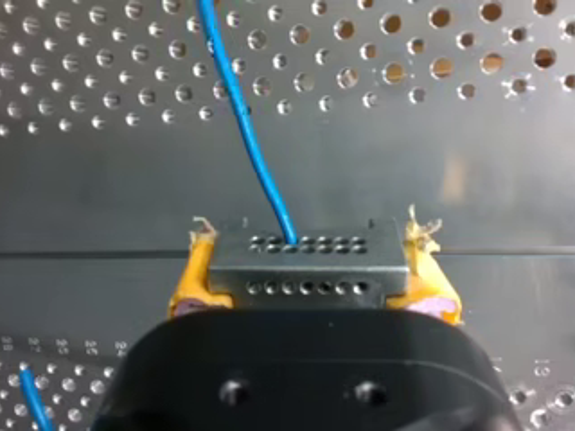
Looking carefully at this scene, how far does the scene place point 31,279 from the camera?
31.7 centimetres

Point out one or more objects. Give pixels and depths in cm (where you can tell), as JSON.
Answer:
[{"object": "blue cable", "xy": [241, 108]}, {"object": "grey connector", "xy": [304, 273], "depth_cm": 11.2}]

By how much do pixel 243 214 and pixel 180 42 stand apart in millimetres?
86

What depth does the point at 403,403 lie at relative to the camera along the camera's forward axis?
0.230ft

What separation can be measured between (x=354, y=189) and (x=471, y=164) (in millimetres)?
52

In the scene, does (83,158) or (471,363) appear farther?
(83,158)

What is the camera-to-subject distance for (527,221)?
0.228m

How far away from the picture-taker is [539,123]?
0.217 metres

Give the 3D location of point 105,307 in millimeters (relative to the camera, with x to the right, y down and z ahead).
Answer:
(-102, 52, 307)

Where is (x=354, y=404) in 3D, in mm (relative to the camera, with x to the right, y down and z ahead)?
(9, 25, 71)

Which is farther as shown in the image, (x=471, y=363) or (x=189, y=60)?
(x=189, y=60)

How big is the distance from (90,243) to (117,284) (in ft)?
0.088

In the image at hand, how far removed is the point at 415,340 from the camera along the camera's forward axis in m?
0.080

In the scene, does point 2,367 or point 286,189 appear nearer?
point 286,189

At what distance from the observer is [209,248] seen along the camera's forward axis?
126 millimetres

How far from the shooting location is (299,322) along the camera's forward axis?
0.278ft

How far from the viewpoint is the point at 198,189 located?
27.1 cm

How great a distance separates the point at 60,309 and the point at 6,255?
0.044 m
